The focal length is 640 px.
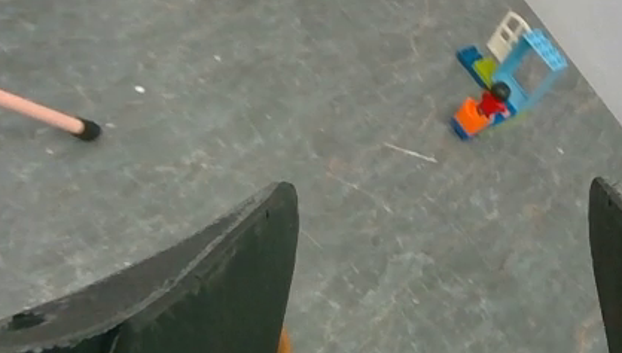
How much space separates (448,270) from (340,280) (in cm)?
12.5

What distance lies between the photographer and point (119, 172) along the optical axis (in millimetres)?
671

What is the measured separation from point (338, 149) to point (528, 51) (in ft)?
0.898

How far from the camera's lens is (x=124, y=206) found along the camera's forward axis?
654mm

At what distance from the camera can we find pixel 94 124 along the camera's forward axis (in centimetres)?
67.1

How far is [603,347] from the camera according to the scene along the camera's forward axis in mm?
696

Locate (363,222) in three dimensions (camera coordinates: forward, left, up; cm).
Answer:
(70.7, -5.9, -5.0)

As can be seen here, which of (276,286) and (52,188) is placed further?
(52,188)

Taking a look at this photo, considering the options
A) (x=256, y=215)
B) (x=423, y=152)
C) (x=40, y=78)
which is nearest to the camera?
(x=256, y=215)

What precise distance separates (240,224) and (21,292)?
0.528 meters

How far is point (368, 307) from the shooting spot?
65.8 cm

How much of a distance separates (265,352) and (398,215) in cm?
60.2

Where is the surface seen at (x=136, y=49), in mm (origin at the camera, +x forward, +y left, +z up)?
(752, 187, 141)

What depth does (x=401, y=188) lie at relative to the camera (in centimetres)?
74.3

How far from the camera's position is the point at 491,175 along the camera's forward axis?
31.05 inches

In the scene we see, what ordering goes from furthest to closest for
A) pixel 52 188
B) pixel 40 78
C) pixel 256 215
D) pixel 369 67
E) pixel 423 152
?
pixel 369 67, pixel 423 152, pixel 40 78, pixel 52 188, pixel 256 215

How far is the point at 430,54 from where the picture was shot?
0.877m

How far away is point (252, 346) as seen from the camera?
0.121 m

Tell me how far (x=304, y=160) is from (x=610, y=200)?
0.615 metres

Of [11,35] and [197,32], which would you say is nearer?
[11,35]

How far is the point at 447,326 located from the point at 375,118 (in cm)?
26.5

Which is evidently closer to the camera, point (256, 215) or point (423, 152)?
point (256, 215)

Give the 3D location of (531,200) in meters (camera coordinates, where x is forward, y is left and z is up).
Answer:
(0.783, -0.278, -0.032)
